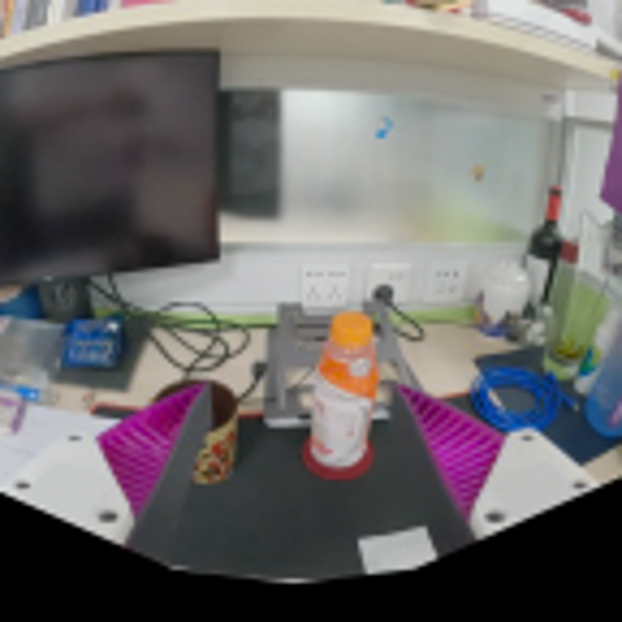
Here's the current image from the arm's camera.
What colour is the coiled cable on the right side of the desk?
Blue
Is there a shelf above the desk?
Yes, a shelf runs across the top of the view.
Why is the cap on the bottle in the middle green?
The cap on that bottle is orange, not green.
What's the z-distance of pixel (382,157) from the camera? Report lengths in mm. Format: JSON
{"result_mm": 584}
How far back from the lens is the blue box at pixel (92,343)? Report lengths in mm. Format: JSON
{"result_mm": 530}
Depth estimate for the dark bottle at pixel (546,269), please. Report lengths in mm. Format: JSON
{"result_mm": 610}
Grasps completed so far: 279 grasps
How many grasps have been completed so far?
279 grasps
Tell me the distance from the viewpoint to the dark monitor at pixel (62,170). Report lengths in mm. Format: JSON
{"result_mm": 406}
